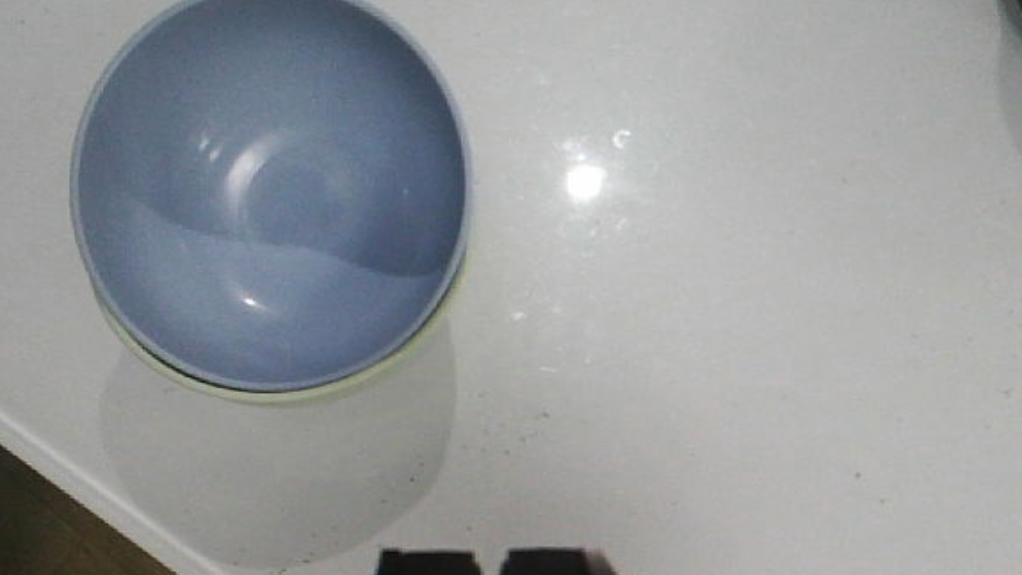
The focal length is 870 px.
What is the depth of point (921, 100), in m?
0.39
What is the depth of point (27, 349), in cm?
35.6
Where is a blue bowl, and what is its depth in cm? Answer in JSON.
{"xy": [273, 164], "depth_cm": 35.5}
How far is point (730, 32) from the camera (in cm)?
40.4
